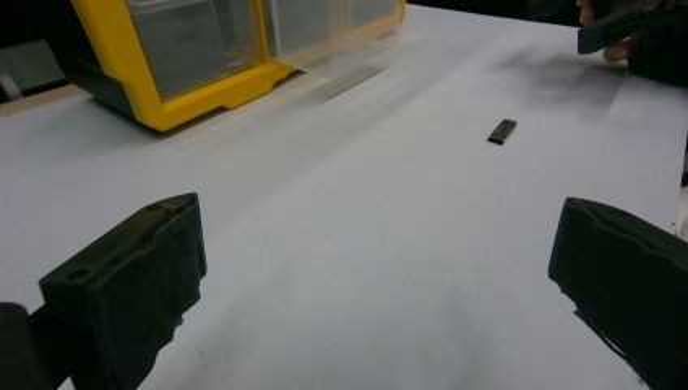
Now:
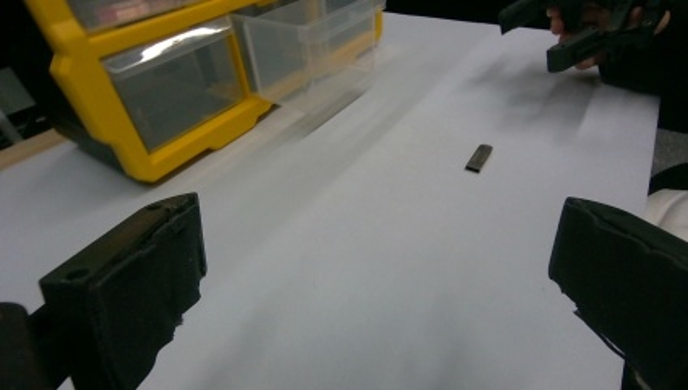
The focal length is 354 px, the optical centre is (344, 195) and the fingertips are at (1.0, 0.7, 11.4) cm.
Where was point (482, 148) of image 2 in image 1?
[505, 122]
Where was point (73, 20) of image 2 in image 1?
out of view
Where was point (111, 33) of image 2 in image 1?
out of view
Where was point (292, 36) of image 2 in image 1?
[316, 9]
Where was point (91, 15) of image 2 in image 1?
out of view
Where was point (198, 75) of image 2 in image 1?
[218, 37]
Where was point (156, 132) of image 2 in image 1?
[171, 84]
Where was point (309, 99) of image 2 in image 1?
[330, 69]
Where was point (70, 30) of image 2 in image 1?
out of view
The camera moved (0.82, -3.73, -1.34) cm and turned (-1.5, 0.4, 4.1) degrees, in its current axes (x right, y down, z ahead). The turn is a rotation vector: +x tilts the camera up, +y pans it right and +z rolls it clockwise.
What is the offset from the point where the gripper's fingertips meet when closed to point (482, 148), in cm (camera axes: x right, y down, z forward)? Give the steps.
Same point in image 1: (505, 122)
Lens distortion: small
Corrected for the turn = (505, 122) rotated by (1.5, -0.4, -4.1) degrees = (497, 101)
Shift in y = 101 − 148 = -47 px
Pixels from centre = 101 − 195 = -94 px
Depth = (focal length × move down − pixels from centre × move ahead) ÷ shift = (354 × (-3.73) − (-94) × (-1.34)) ÷ (-47) = (-1320.42 − 125.96) ÷ (-47) = -1446.38 ÷ (-47) = 30.8 cm
Right of the camera = (x − centre x) × depth ÷ focal length = (482 − 344) × 30.8 ÷ 354 = 12.0 cm
Down from the camera = (y − centre y) × depth ÷ focal length = (148 − 195) × 30.8 ÷ 354 = -4.1 cm
From the fingertips = (right, down, depth) − fingertips = (12.0, -4.1, 30.8) − (1.0, 0.7, 11.4) = (11.0, -4.8, 19.4) cm
Between the fingers? no
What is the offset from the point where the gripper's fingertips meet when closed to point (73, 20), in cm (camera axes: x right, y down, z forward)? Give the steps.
Same point in image 1: out of view, so can't triangulate
Estimated depth ≈ 22.2 cm
Right of the camera ≈ -17.2 cm
Down from the camera ≈ -11.1 cm
From the fingertips = (right, down, depth) − fingertips = (-17.2, -11.1, 22.2) − (1.0, 0.7, 11.4) = (-18.2, -11.8, 10.8) cm
Between the fingers? no
